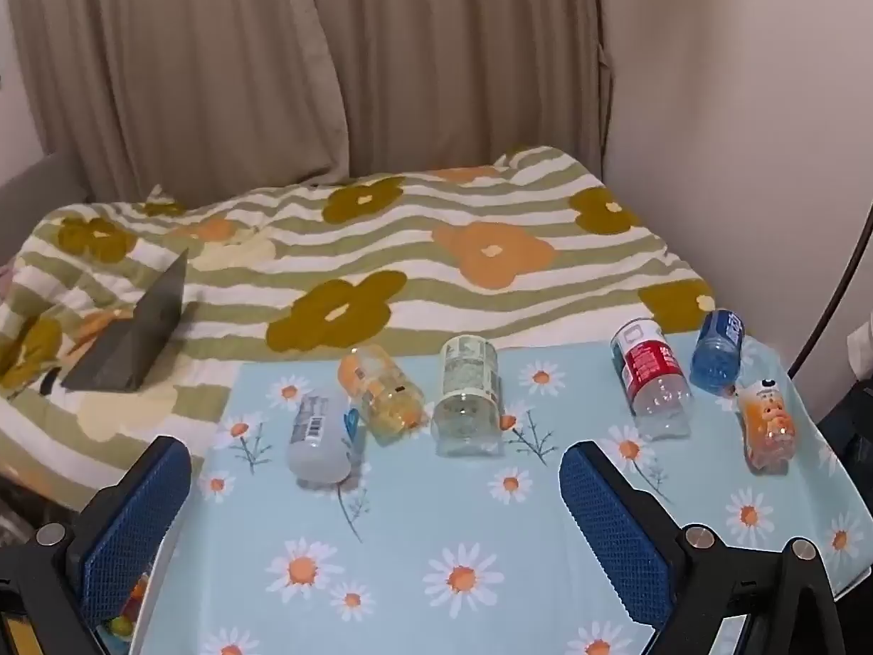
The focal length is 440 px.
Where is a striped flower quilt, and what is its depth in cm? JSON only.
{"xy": [381, 250], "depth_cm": 104.2}
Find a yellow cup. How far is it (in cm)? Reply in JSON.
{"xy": [385, 393], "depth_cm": 40.1}
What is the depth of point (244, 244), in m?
1.18
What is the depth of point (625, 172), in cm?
128.2
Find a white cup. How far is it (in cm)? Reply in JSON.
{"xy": [320, 442], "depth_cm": 36.5}
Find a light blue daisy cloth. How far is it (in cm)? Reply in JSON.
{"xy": [452, 592], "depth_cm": 29.3}
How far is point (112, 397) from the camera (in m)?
0.77
